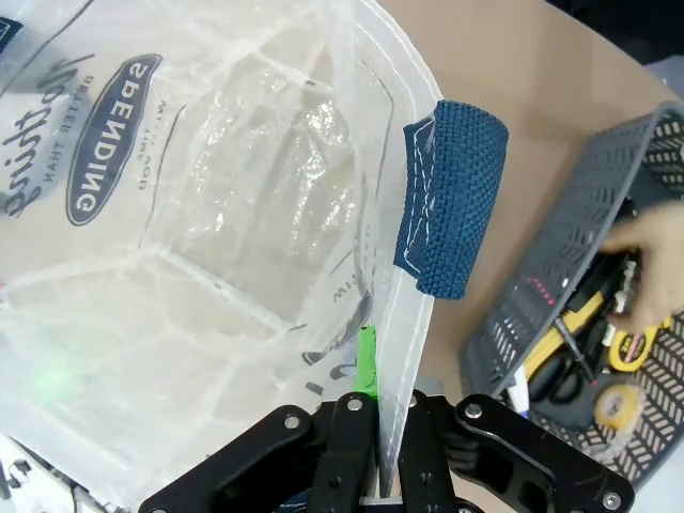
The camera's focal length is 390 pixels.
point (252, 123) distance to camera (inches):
12.5
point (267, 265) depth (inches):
12.8
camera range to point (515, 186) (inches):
13.3
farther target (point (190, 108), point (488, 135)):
point (190, 108)
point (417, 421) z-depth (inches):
3.8
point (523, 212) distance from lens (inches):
13.4
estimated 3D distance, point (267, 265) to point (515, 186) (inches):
9.4
